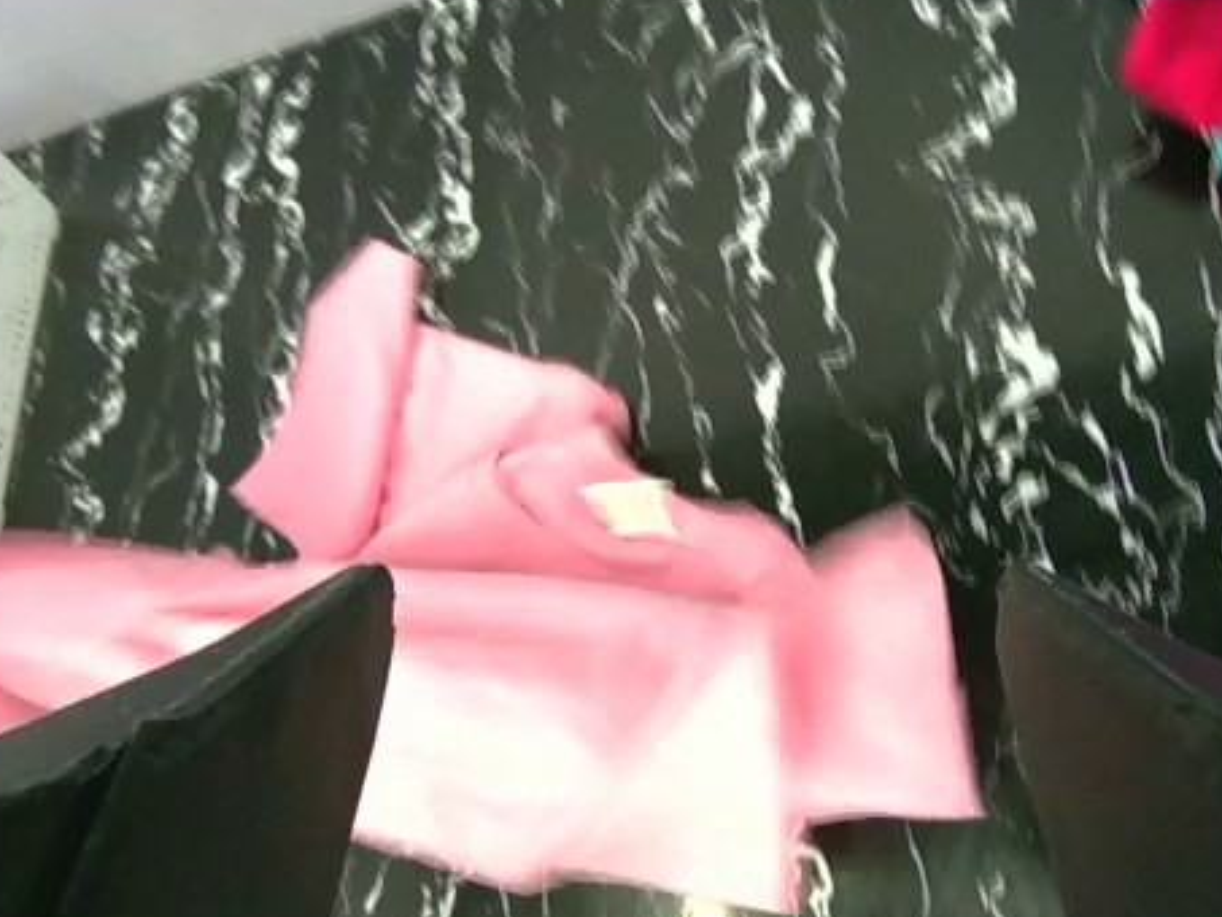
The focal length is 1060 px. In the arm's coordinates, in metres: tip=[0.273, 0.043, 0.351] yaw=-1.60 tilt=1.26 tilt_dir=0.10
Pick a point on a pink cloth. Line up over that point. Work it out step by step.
Pink cloth: at (1193, 68)
Going straight down, the gripper lands at: (1005, 763)
Gap right in the picture ≈ 0.118 m
Gap up in the picture ≈ 0.278 m
Picture right, in the arm's axes = (cos(yaw), sin(yaw)) = (cos(-1.60), sin(-1.60)) = (-0.029, -1.000)
Picture up, in the arm's axes = (-sin(yaw), cos(yaw)) = (1.000, -0.029)
Move = gap right × picture right + gap up × picture up = 0.118 × (-0.029, -1.000) + 0.278 × (1.000, -0.029) = (0.275, -0.126) m
Target = tip + move = (0.273, 0.043) + (0.275, -0.126) = (0.548, -0.083) m
Distance to move = √(0.275² + (-0.126)²) = 0.302 m
Lined up before moving (within 0.02 m)? 0.302 ≥ 0.02, so no
